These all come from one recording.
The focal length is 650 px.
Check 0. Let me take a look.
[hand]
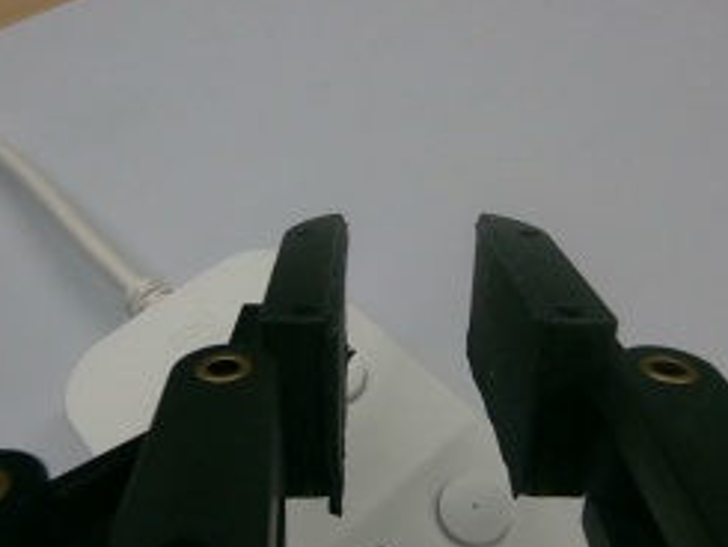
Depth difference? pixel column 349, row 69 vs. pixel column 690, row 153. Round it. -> 0.04 m
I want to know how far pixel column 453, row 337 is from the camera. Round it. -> 0.19 m
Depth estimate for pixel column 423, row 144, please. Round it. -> 0.25 m
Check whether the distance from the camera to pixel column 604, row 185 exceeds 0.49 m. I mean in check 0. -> no
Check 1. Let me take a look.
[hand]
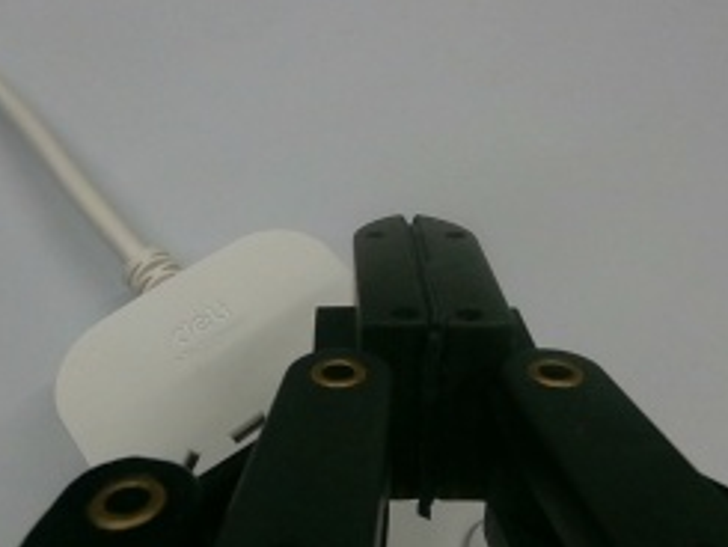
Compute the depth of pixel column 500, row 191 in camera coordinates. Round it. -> 0.20 m
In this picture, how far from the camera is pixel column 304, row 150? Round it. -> 0.21 m
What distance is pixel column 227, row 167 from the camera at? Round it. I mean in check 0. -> 0.24 m
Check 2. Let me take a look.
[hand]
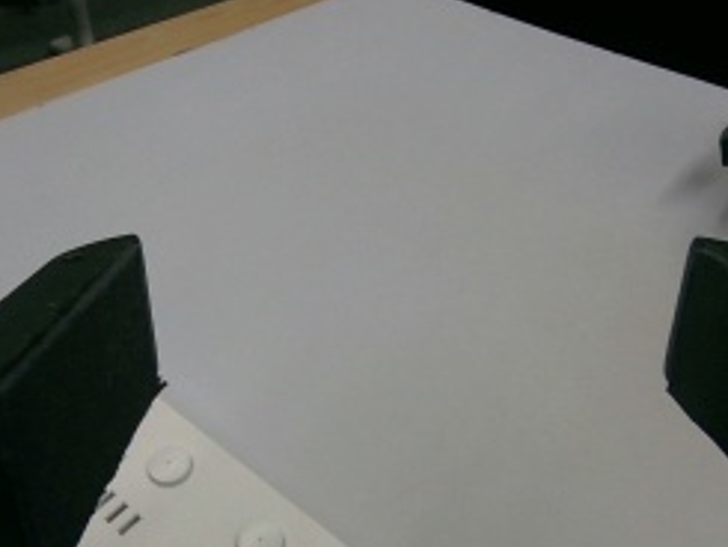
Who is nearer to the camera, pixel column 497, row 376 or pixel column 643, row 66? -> pixel column 497, row 376
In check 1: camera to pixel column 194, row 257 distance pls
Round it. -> 0.18 m
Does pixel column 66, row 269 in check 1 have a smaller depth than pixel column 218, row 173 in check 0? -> yes
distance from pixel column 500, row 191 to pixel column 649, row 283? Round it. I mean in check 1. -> 0.05 m
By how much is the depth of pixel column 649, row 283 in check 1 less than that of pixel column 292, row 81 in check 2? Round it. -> 0.32 m
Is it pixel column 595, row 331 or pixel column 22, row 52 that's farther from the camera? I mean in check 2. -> pixel column 22, row 52
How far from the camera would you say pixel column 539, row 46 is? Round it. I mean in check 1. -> 0.24 m
